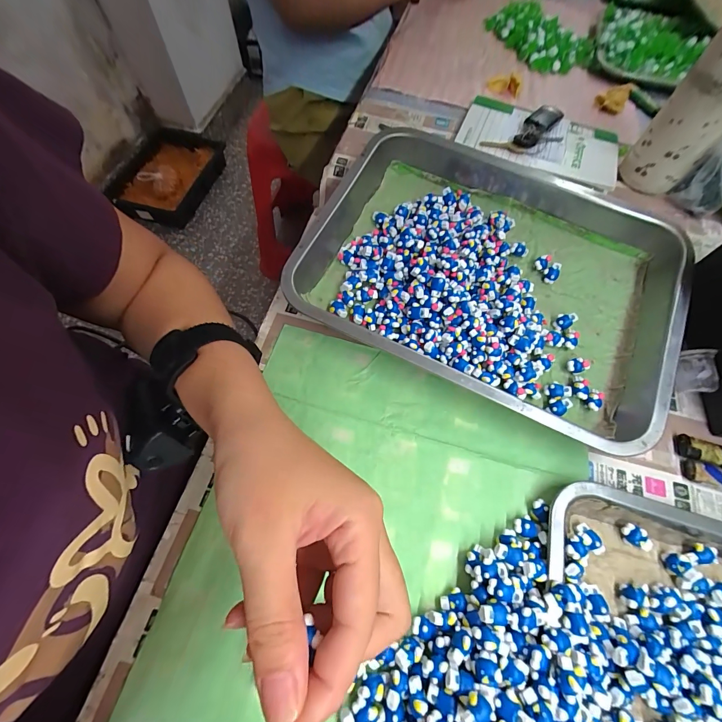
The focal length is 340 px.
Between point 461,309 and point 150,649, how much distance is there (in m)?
0.352

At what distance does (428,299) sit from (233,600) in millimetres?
288

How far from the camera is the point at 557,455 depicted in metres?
0.302

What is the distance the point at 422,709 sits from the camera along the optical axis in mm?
210

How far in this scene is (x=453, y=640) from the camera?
22.5cm

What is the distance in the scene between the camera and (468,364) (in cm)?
31.4

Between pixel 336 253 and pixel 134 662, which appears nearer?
pixel 134 662

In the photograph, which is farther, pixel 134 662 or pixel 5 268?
pixel 134 662

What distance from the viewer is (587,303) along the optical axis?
1.190ft

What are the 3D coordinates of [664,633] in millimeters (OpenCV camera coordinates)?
(209, 188, 237)

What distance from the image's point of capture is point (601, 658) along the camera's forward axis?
224mm

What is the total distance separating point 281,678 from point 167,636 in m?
0.172

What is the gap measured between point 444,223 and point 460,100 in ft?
1.012

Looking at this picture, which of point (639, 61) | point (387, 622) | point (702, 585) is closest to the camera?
point (387, 622)

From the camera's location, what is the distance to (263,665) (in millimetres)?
120

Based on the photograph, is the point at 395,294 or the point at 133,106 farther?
the point at 133,106

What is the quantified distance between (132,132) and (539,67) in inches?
67.52

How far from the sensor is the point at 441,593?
0.253 m

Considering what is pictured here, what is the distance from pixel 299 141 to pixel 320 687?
3.437ft

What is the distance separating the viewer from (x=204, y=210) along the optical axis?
159.9cm

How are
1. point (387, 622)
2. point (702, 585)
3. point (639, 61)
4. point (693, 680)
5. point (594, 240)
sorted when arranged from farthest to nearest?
point (639, 61)
point (594, 240)
point (702, 585)
point (693, 680)
point (387, 622)

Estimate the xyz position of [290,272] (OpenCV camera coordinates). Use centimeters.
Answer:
(-6.6, -8.2, 32.1)

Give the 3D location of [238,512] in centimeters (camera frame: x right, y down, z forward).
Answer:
(-4.8, 5.9, 13.5)
